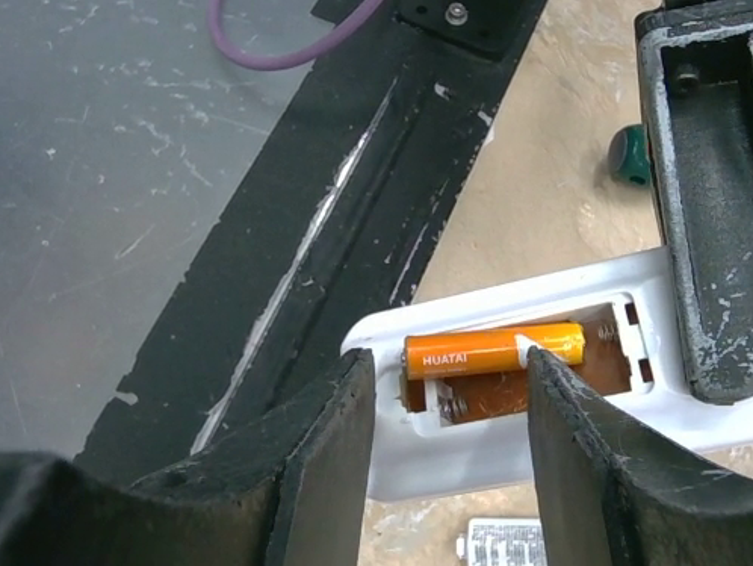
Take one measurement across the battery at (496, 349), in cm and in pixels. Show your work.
True size: about 4.2 cm
Opposite edges: (406, 359), (583, 341)
Size in the image = sqrt((583 - 406)^2 + (359 - 341)^2) = 178 px
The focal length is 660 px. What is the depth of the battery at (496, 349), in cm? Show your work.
Depth = focal length * true size / size in the image = 660 * 4.2 / 178 = 15.6 cm
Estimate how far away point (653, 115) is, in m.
0.14
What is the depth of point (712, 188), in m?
0.15
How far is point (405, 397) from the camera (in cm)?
16.1
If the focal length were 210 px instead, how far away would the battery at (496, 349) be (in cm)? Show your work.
Depth = focal length * true size / size in the image = 210 * 4.2 / 178 = 5.0 cm
